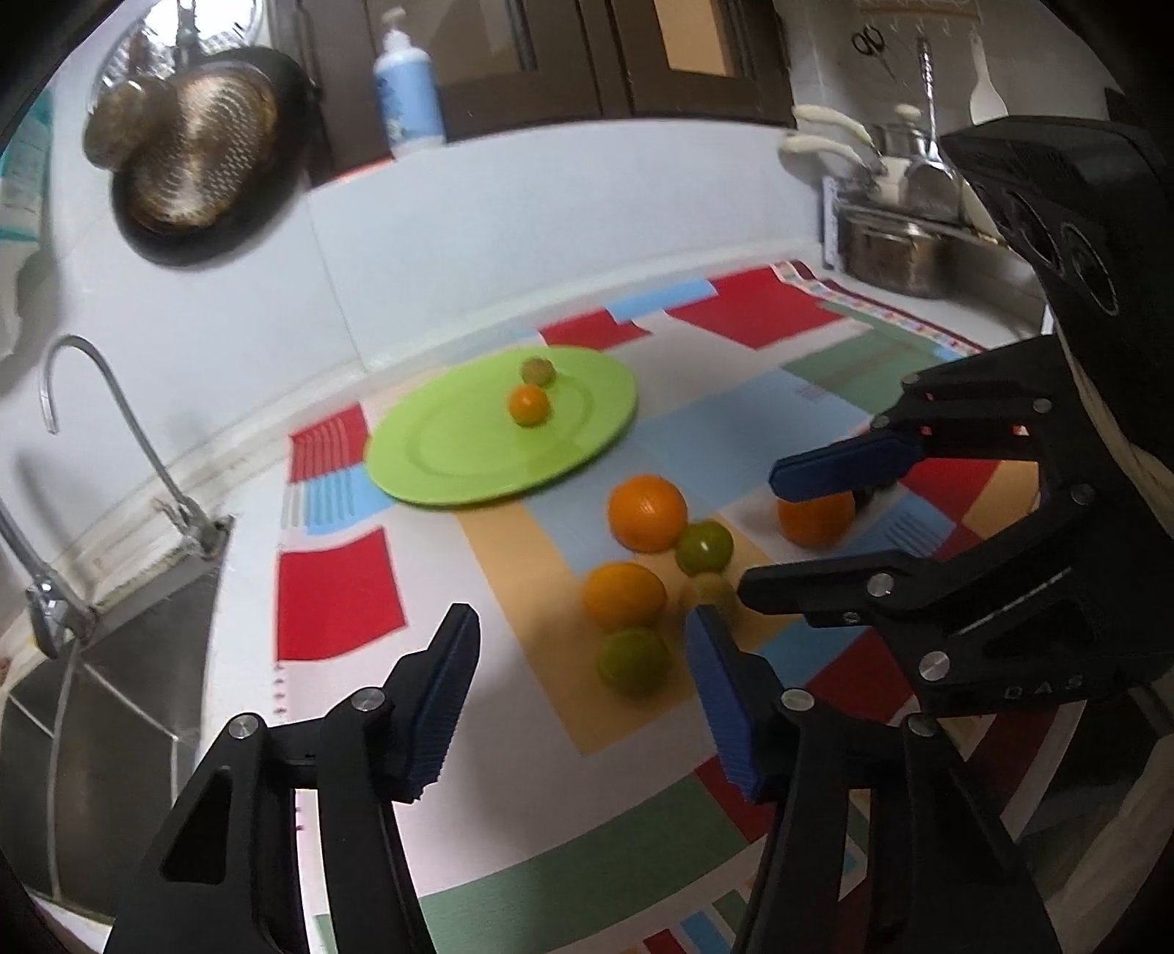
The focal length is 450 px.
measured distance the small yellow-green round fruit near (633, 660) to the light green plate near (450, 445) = 0.237 m
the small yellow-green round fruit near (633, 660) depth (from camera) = 0.163 m
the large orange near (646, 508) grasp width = 0.038 m
